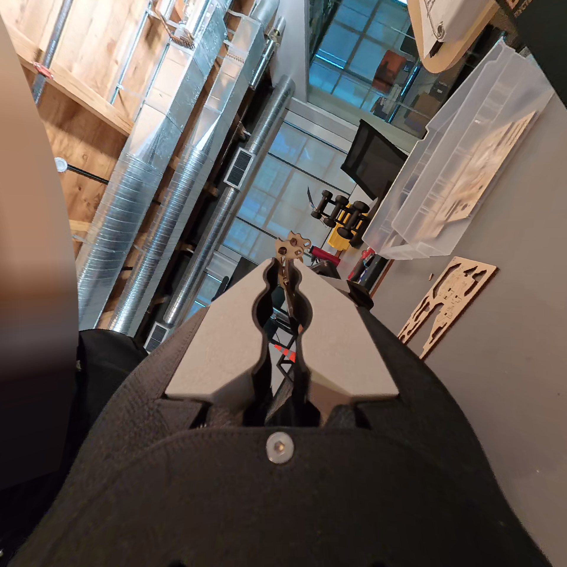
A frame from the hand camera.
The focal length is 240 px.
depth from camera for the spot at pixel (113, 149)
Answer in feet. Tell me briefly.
Approximately 9.2 feet.
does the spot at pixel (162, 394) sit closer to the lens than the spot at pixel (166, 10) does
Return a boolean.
True
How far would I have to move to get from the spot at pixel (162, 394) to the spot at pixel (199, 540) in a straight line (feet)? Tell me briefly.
Best guess: 0.1 feet.
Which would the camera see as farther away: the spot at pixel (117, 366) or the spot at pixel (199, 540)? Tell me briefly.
Farther: the spot at pixel (117, 366)
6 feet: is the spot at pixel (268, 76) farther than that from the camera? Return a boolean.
True
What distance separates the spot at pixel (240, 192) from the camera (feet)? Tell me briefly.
Approximately 15.1 feet.
